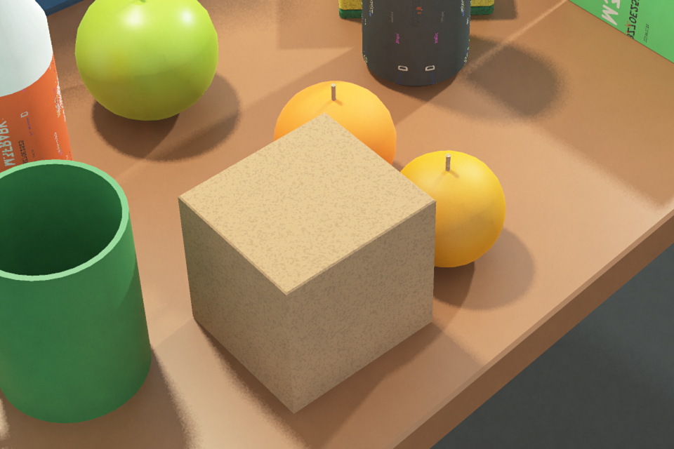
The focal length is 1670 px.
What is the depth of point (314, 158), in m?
0.818
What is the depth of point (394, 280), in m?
0.812
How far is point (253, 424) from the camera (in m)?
0.817
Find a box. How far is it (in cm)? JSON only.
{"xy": [309, 259], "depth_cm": 77.1}
